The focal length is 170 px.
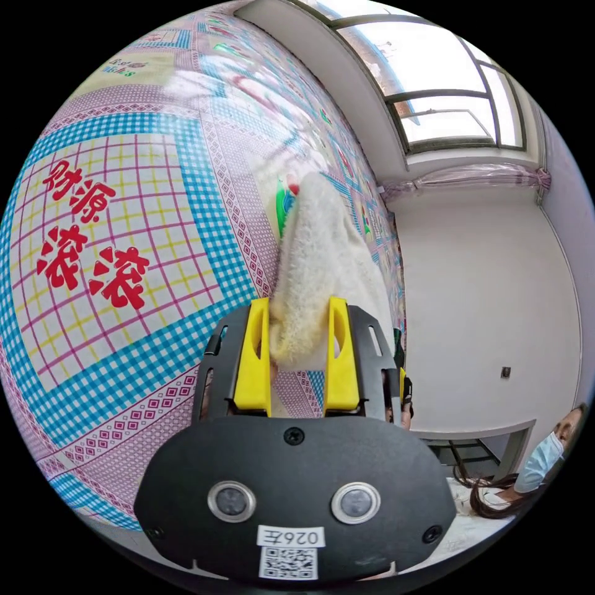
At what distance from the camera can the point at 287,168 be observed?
0.26m

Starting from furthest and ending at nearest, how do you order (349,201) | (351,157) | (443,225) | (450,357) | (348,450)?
1. (443,225)
2. (450,357)
3. (351,157)
4. (349,201)
5. (348,450)

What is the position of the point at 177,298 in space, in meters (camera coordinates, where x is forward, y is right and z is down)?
(0.124, -0.101, -0.004)

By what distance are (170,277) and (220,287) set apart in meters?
0.05

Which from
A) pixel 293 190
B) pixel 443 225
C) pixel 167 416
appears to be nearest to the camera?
pixel 167 416

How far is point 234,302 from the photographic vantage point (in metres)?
0.17

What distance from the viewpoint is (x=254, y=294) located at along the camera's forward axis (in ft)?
0.63

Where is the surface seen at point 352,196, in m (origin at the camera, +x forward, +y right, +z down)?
(0.596, 0.208, -0.417)

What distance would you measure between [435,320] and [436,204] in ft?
4.78

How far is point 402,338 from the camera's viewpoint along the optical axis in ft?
4.69

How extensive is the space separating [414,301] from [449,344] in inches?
22.39

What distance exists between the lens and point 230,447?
0.139 ft

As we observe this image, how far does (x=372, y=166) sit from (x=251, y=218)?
2.08 m

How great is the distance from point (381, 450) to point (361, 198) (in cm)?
93.3

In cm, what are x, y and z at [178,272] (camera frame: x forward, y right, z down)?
(12.5, -10.2, -2.6)

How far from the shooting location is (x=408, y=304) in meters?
1.62

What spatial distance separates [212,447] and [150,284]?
0.12 metres

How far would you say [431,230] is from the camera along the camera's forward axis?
1614 millimetres

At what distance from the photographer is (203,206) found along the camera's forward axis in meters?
0.14

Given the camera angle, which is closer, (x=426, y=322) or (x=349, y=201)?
(x=349, y=201)

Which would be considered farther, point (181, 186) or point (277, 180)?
point (277, 180)

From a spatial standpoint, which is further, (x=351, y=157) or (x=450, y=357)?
(x=450, y=357)

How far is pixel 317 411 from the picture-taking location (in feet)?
0.89
